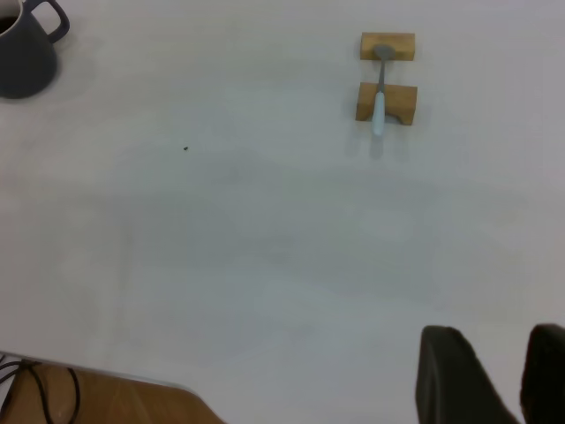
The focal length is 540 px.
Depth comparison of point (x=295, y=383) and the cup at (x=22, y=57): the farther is the cup at (x=22, y=57).
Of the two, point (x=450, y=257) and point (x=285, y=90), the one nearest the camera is point (x=450, y=257).
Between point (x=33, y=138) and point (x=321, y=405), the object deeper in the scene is point (x=33, y=138).
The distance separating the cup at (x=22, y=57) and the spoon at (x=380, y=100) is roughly 38.4 centimetres.
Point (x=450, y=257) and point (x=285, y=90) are 25.9 centimetres apart.
